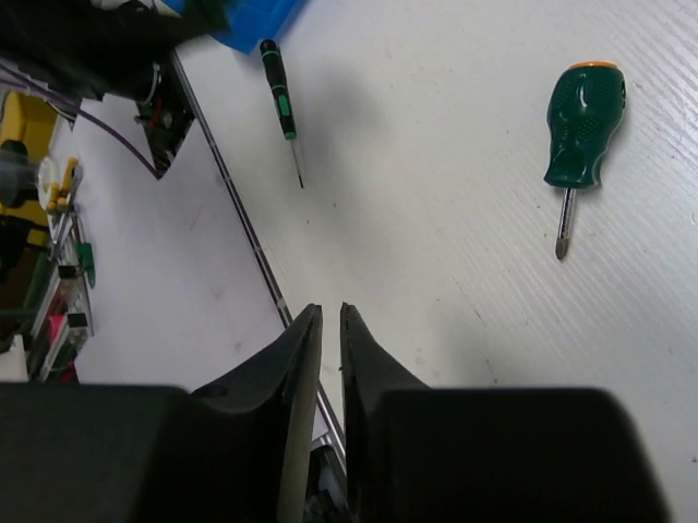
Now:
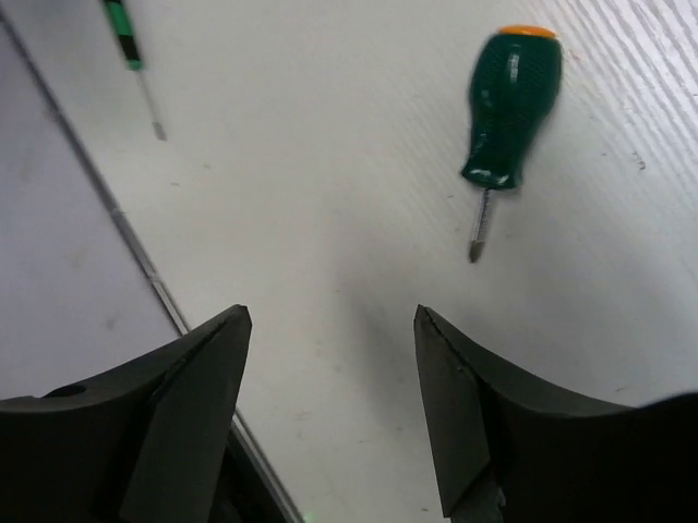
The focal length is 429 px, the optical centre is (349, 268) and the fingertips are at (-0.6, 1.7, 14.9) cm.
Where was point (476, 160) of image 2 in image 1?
[555, 166]
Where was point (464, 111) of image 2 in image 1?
[546, 135]
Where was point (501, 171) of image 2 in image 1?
[578, 172]
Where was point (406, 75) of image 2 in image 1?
[498, 117]
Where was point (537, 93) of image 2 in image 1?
[603, 108]
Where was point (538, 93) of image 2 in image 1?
[604, 108]
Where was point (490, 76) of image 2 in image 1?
[563, 100]
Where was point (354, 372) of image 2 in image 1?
[452, 377]
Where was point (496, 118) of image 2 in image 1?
[571, 131]
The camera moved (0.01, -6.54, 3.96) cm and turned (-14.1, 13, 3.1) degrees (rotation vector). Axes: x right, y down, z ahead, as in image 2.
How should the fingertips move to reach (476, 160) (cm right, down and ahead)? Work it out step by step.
In image 1: (555, 166)
Lens distortion: small
Without the rotation = (555, 166) rotated by (14.1, -13, -3.1) degrees = (450, 49)
Parallax in y = 49 − 160 = -111 px
Pixels from centre = 49 − 268 = -219 px
Depth = (focal length × move down − pixels from centre × move ahead) / parallax = (429 × (-6.54) − (-219) × 3.96) / (-111) = (-2805.66 − (-867.24)) / (-111) = -1938.42 / (-111) = 17.5 cm
Right of the camera = (x − centre x) × depth / focal length = (476 − 349) × 17.5 / 429 = 5.2 cm
Down from the camera = (y − centre y) × depth / focal length = (160 − 268) × 17.5 / 429 = -4.4 cm
From the fingertips = (right, down, depth) − fingertips = (5.2, -4.4, 17.5) − (-0.6, 1.7, 14.9) = (5.8, -6.1, 2.6) cm
Would the fingertips close on that exact spot? no
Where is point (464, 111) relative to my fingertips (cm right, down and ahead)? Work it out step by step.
In image 1: (546, 135)
Lens distortion: small
Without the rotation = (546, 135) rotated by (14.1, -13, -3.1) degrees = (442, 14)
Parallax in y = 14 − 111 = -97 px
Pixels from centre = 14 − 268 = -254 px
Depth = (focal length × move down − pixels from centre × move ahead) / parallax = (429 × (-6.54) − (-254) × 3.96) / (-97) = (-2805.66 − (-1005.84)) / (-97) = -1799.82 / (-97) = 18.6 cm
Right of the camera = (x − centre x) × depth / focal length = (464 − 349) × 18.6 / 429 = 5.0 cm
Down from the camera = (y − centre y) × depth / focal length = (111 − 268) × 18.6 / 429 = -6.8 cm
From the fingertips = (right, down, depth) − fingertips = (5.0, -6.8, 18.6) − (-0.6, 1.7, 14.9) = (5.6, -8.5, 3.7) cm
Would the fingertips close on that exact spot? no
